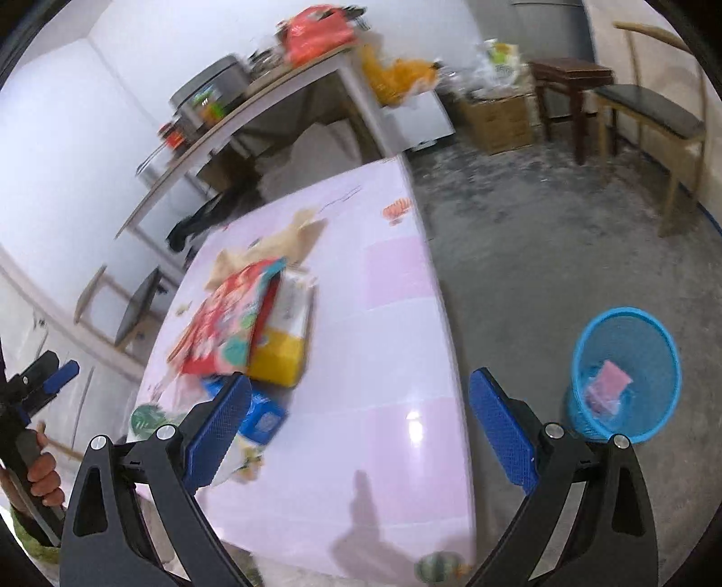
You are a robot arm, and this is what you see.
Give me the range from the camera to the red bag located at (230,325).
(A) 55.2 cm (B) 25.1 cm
B
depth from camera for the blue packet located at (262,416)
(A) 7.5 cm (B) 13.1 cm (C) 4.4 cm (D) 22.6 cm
D
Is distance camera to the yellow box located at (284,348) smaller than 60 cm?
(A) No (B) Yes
B
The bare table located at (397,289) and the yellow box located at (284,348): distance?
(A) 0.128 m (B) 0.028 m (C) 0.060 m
A
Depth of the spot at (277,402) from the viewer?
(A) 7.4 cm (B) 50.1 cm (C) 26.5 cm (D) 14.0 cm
C
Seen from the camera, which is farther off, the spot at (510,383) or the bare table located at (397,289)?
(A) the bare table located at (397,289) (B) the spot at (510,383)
B
